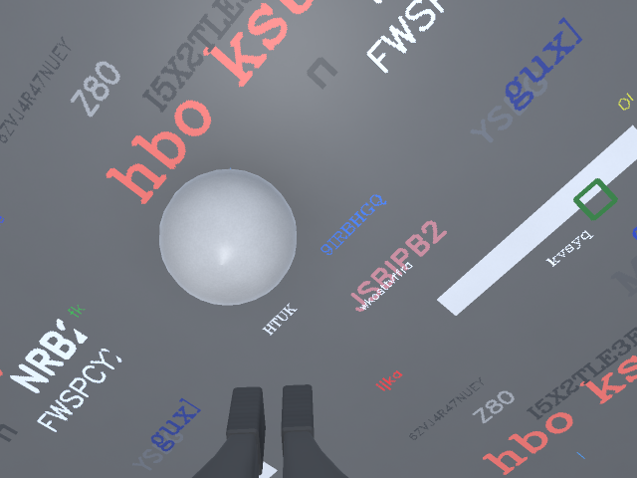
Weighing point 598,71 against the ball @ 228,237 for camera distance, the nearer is the ball @ 228,237.
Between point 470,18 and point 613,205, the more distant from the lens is point 613,205.
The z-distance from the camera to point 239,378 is 29.8 centimetres.
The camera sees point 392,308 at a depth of 28.3 centimetres.
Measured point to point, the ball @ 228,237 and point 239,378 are 12.0 centimetres apart.
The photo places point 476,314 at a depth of 28.6 centimetres.
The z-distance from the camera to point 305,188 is 25.5 centimetres.
